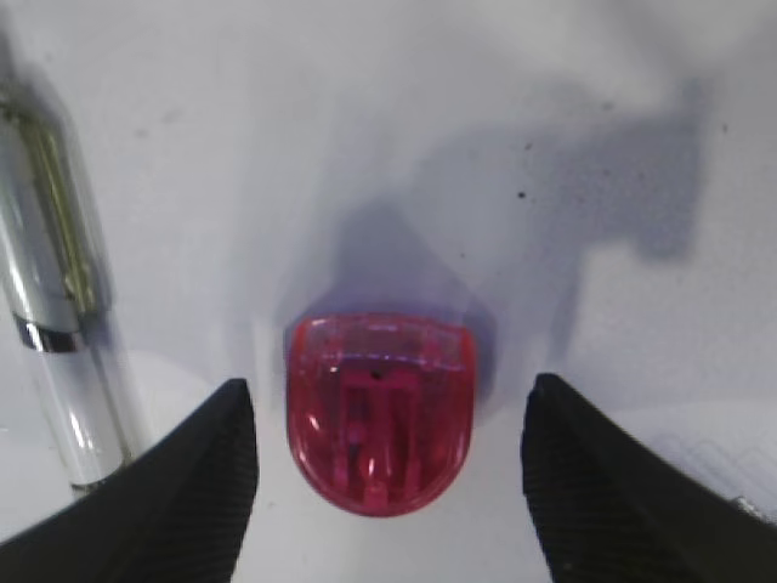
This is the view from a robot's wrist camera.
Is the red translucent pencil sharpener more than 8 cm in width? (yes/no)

No.

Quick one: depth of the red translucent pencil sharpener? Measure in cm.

11.5 cm.

